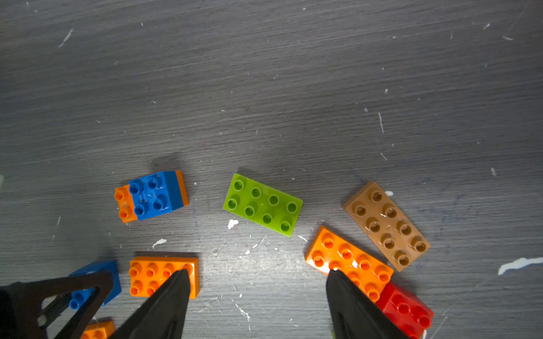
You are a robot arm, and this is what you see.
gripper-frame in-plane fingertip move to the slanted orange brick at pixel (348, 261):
6.8 centimeters right, then 4.3 centimeters down
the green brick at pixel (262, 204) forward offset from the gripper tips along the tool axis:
6.9 centimeters
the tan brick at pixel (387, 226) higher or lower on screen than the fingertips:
higher
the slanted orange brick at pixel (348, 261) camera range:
15.4 centimeters
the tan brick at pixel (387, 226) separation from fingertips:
11.3 centimeters
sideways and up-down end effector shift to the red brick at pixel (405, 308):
10.4 centimeters right, then 6.0 centimeters down
